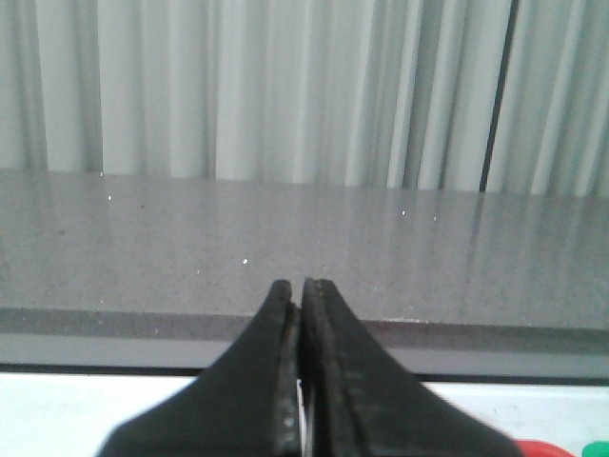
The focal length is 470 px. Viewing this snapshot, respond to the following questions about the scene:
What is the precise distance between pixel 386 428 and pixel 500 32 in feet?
3.928

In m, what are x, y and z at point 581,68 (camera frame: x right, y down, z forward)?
(0.667, -0.335, 1.134)

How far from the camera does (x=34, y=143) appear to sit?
45.67 inches

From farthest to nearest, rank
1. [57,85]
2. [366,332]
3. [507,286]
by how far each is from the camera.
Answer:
[57,85]
[507,286]
[366,332]

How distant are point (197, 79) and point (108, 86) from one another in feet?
0.666

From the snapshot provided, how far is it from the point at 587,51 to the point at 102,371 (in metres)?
1.217

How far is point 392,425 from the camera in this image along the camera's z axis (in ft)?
0.201

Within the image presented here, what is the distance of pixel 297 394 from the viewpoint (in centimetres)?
7.8

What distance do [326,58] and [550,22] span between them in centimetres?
52.9

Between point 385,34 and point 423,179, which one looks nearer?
point 385,34

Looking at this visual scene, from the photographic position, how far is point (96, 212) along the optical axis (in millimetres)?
898

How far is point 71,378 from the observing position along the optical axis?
23.33 inches

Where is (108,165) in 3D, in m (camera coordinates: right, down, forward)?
(-0.483, -0.104, 1.154)

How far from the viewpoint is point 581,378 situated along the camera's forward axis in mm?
630

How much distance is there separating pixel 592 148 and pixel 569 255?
0.501m

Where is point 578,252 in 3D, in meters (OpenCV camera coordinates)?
(0.480, 0.080, 0.828)

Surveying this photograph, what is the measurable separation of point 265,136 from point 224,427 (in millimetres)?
1147

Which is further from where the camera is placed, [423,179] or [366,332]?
[423,179]

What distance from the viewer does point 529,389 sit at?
24.19 inches

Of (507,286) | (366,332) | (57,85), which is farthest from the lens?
(57,85)

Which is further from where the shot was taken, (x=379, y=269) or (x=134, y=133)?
(x=134, y=133)

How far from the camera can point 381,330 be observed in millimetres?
586

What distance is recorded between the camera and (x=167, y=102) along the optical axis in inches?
44.23
